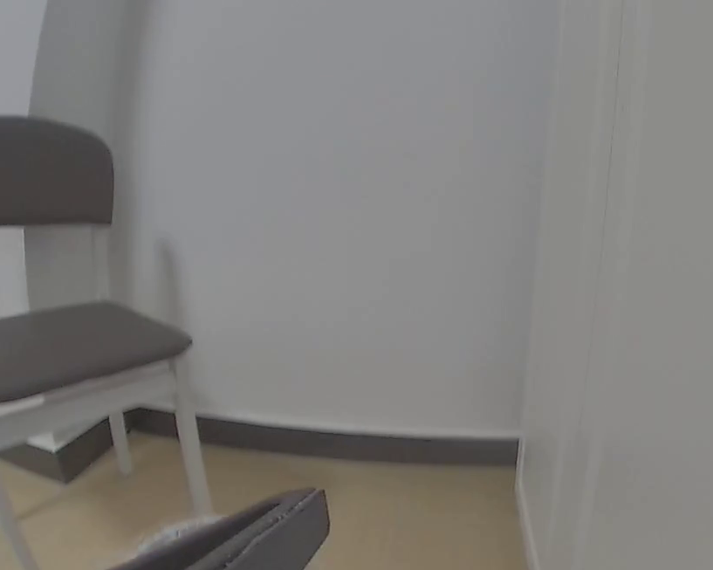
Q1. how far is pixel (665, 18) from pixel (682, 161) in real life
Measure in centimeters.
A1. Just about 12.4cm.

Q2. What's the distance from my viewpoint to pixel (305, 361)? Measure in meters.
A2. 1.143m or so.

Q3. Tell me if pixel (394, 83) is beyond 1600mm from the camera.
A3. Nope

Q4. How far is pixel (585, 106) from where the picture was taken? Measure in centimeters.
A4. About 46.6cm from the camera.

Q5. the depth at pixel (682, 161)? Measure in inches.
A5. About 8.9in.

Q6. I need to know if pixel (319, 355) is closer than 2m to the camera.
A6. Yep

